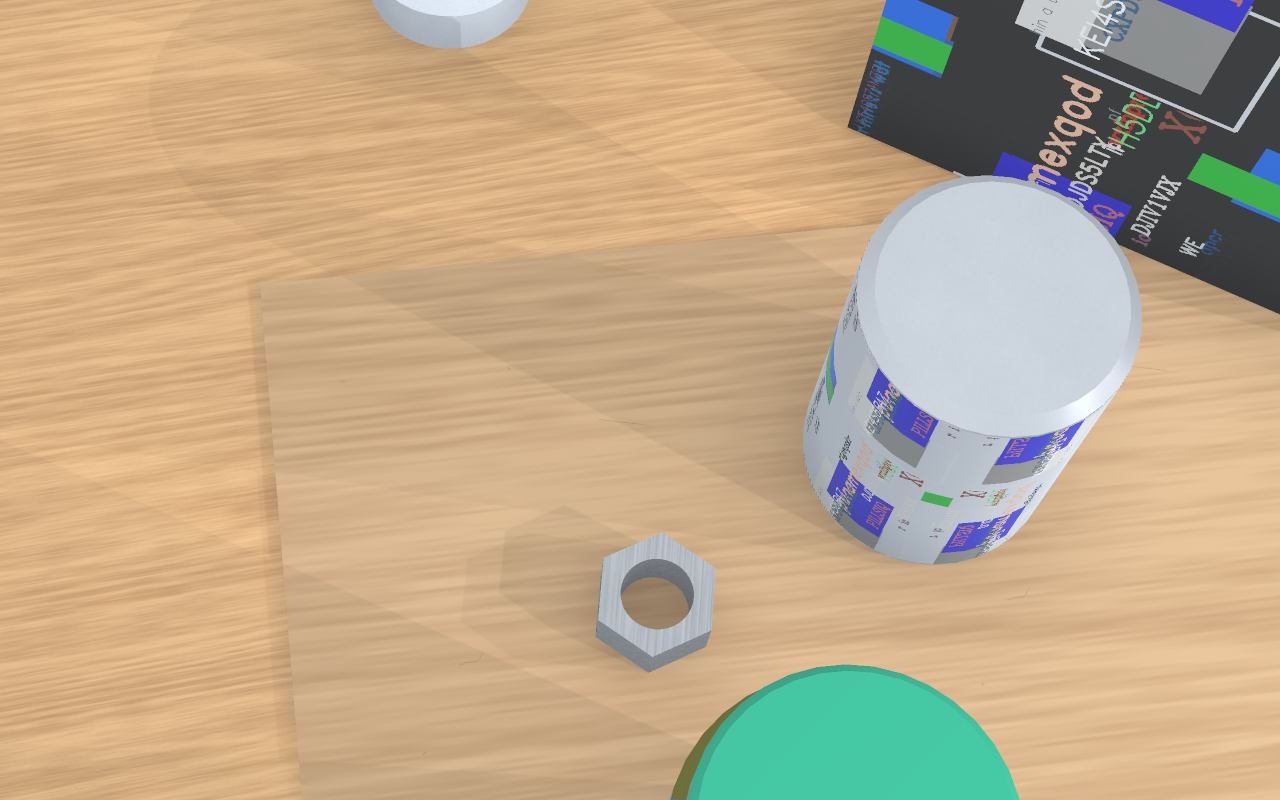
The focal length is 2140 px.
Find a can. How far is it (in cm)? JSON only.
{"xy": [968, 366], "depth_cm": 53.7}
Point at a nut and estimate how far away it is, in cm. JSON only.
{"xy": [670, 568], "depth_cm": 61.5}
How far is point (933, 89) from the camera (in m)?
0.648
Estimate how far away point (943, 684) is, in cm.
61.9
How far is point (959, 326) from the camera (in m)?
0.541
